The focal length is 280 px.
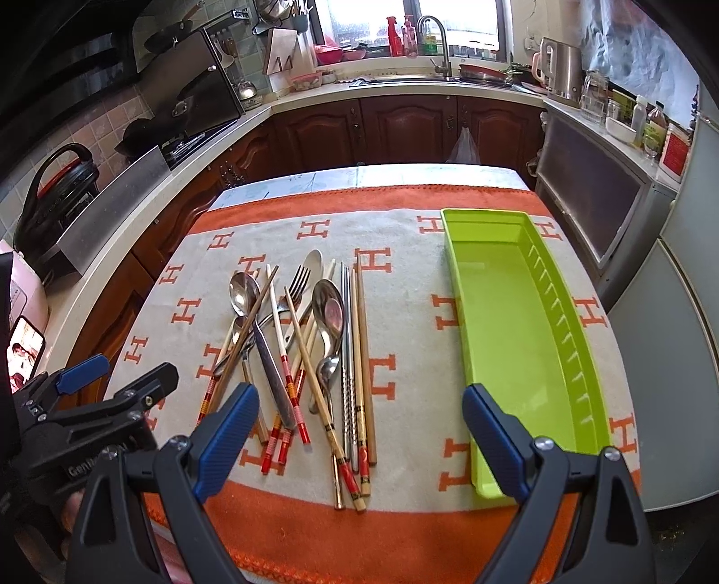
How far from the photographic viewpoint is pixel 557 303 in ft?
0.749

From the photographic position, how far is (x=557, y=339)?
0.225 m

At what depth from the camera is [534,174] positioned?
88.6 centimetres

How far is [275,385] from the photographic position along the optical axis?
0.796ft

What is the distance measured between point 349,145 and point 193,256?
82.4 cm

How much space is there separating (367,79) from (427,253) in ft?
4.059

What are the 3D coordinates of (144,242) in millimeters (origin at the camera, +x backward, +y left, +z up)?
(-429, 448, 140)

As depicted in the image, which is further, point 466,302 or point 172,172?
point 172,172

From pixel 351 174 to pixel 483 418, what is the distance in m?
0.514

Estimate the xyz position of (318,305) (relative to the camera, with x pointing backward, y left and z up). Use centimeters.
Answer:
(-27.7, 4.2, 0.5)

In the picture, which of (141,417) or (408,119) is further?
(408,119)

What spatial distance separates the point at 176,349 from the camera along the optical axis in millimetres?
295

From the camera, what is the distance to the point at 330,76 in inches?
40.11

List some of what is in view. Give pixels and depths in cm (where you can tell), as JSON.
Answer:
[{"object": "long lime green tray", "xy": [508, 324], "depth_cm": 25.2}, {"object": "lit phone", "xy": [25, 355]}, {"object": "orange band", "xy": [360, 530]}]

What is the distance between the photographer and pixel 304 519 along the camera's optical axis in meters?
0.172

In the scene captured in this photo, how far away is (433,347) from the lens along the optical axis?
0.831 ft

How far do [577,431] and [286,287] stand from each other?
348 mm

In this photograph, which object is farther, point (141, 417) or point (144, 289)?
point (144, 289)
